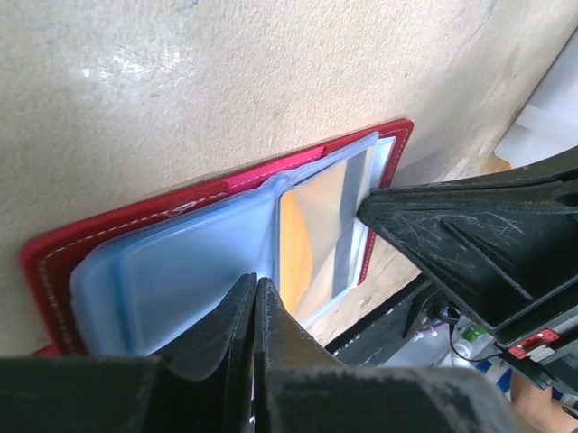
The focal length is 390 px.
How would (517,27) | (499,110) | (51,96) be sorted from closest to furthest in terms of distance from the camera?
(51,96) < (517,27) < (499,110)

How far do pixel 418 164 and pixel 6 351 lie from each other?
0.653ft

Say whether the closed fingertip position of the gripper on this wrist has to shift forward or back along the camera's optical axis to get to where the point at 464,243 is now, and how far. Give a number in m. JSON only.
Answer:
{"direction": "forward", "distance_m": 0.026}

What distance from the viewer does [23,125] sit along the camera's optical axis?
0.249ft

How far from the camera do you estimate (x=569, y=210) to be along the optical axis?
14.7 cm

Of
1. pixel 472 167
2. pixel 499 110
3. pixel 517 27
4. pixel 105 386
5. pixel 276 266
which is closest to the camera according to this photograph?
pixel 105 386

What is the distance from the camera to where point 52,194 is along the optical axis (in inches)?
3.44

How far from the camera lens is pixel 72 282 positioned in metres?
0.099

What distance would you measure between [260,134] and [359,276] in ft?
0.484

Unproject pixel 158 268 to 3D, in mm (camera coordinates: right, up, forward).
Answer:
(-39, -15, 113)

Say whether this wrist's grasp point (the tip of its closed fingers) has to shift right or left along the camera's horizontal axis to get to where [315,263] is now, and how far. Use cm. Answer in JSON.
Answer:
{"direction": "right", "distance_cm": 2.5}

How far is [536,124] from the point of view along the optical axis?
0.273 m

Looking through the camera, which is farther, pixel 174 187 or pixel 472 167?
pixel 472 167

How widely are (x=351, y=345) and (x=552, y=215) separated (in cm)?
21.1

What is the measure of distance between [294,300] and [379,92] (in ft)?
0.333

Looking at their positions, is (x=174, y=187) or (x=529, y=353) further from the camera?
(x=529, y=353)

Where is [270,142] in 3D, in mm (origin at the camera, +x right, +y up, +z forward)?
(-6, 24, 127)

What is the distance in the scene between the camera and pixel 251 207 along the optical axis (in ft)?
0.422

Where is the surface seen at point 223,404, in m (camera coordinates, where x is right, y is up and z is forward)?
(-0.011, -0.032, 0.065)

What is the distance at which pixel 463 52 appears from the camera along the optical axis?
0.591 ft

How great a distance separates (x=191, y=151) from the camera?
10.7 cm

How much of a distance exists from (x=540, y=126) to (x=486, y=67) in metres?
0.100

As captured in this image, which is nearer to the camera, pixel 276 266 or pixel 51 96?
pixel 51 96

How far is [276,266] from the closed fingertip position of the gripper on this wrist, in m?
0.014

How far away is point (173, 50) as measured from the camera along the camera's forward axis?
0.290 ft

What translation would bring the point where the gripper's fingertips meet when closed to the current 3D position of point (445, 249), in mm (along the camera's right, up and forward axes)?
(84, 10, 31)

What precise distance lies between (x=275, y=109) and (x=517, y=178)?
11.8cm
